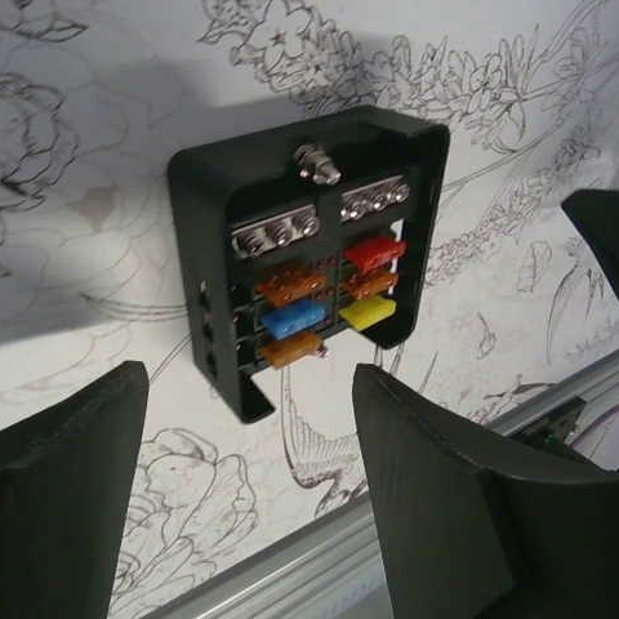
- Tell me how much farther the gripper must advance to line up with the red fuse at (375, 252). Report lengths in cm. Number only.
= 4.2
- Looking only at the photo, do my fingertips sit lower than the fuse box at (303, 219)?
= yes
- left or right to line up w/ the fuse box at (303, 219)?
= right
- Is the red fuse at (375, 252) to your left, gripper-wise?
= no
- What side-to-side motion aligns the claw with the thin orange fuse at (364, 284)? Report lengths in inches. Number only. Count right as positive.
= +1.7
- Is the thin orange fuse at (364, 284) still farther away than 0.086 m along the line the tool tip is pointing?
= no
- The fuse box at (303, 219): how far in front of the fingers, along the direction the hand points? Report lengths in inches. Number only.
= 1.4
